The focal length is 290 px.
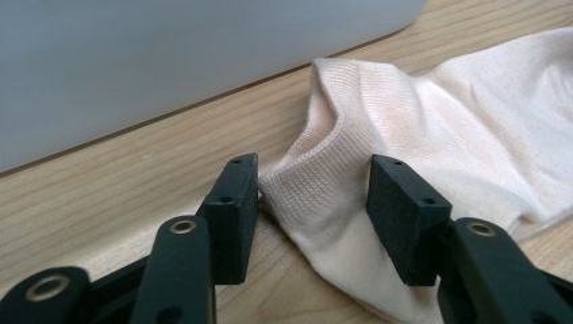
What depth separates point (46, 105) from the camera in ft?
0.317

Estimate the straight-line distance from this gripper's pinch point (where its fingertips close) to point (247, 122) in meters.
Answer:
0.041

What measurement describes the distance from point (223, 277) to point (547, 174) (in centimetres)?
13.6

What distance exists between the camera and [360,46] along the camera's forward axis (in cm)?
16.3

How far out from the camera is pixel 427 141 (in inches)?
4.09

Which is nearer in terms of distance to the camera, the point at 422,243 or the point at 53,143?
the point at 422,243

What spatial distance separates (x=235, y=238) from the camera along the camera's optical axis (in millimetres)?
70

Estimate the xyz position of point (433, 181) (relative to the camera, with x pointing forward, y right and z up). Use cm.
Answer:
(9.9, 5.0, -0.7)

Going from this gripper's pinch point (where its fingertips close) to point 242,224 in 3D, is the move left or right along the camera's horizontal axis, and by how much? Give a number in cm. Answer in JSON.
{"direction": "left", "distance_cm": 2.1}

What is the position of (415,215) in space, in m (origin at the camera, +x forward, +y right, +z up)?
(0.067, 0.030, -0.012)

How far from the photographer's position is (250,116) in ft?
0.438

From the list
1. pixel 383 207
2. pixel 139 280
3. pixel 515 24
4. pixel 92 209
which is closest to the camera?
pixel 139 280

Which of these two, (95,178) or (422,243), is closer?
(422,243)

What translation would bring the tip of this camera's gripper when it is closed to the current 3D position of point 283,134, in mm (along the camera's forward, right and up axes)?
(16, -11, 20)

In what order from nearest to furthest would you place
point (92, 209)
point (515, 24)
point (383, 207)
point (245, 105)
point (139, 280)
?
point (139, 280) < point (383, 207) < point (92, 209) < point (245, 105) < point (515, 24)

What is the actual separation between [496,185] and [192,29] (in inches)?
4.79

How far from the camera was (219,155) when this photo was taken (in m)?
0.122

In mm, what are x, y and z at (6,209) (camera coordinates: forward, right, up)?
(106, -102, -17)

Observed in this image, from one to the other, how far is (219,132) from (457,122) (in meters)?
0.099

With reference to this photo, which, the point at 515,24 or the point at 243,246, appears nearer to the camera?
the point at 243,246

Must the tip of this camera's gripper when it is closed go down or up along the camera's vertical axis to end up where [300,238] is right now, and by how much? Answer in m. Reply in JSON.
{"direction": "down", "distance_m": 0.018}

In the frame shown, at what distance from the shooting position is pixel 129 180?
0.114m

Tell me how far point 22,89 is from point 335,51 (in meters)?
0.129

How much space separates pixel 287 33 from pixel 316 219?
0.080m

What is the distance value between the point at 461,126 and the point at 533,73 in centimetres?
6.4

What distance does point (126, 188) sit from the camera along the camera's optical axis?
112 millimetres

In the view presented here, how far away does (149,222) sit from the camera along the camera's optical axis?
0.106m
